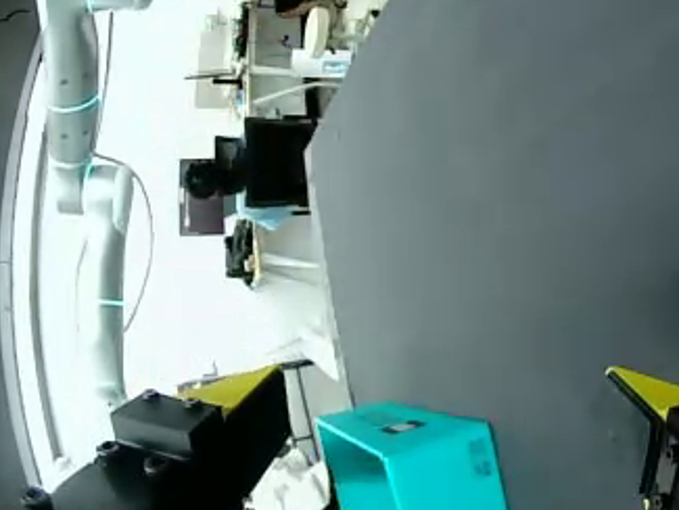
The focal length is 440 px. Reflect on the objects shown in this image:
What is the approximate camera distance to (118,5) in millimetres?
461

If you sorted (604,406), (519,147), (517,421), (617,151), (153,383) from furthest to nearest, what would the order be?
(153,383)
(517,421)
(519,147)
(604,406)
(617,151)

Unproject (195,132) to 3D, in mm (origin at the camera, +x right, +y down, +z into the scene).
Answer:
(-1205, -939, 3364)

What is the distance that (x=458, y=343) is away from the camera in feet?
1.782

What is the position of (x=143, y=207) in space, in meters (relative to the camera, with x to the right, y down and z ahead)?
(-1.528, -0.314, 3.151)

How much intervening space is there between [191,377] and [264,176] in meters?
1.683

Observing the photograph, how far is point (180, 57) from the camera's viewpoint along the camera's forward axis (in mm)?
3424

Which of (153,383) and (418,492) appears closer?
(418,492)

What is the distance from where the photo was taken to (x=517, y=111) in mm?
391

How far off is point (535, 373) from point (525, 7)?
372mm

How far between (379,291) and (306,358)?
2578 mm

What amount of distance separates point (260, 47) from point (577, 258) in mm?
3434

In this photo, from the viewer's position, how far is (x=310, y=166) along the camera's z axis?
3.931ft

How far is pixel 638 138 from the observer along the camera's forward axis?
26.2 centimetres

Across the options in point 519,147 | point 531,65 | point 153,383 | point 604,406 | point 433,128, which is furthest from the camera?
point 153,383

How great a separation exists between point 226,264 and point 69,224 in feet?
4.402

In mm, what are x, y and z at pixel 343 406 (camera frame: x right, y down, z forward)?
(-8, 1157, 3261)

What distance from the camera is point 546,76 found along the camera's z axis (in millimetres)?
346

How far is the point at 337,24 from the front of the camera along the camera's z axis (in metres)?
3.172

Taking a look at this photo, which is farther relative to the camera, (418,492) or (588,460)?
(418,492)

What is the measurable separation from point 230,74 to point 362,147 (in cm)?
298.3

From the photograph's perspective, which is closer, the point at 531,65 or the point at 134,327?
the point at 531,65

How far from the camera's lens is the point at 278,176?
218.4cm
